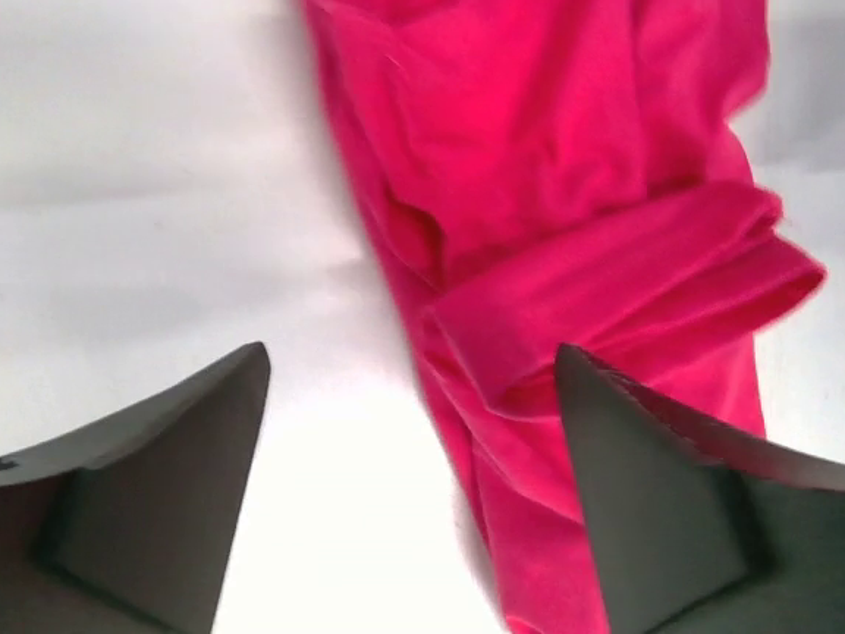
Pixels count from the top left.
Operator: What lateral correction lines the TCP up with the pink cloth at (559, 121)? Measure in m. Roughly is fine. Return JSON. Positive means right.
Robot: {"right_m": 0.05}
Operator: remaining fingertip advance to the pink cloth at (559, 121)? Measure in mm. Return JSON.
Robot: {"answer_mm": 90}
